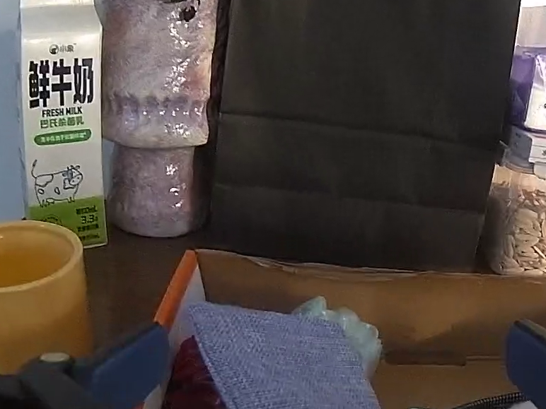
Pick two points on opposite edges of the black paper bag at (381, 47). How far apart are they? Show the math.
Real span ~ 25.1 cm
Endpoints: (229, 30), (509, 62)
Span in pixels = sqrt((509 - 229)**2 + (62 - 30)**2) = 282 px
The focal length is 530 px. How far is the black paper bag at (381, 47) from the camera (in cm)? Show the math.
Distance from the camera = focal length * real span / span in pixels = 530 * 25.1 / 282 = 47.2 cm
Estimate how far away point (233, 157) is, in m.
0.48
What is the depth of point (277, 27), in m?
0.45
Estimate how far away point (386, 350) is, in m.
0.35
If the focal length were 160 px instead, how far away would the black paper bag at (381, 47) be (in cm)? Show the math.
Distance from the camera = focal length * real span / span in pixels = 160 * 25.1 / 282 = 14.2 cm
